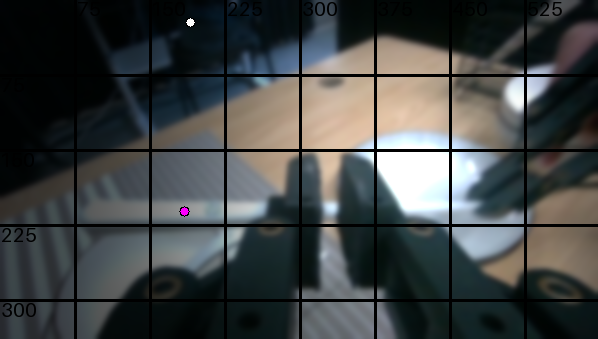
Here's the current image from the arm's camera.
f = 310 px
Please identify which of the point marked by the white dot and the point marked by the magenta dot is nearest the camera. point marked by the magenta dot
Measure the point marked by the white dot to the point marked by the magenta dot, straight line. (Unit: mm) 1427
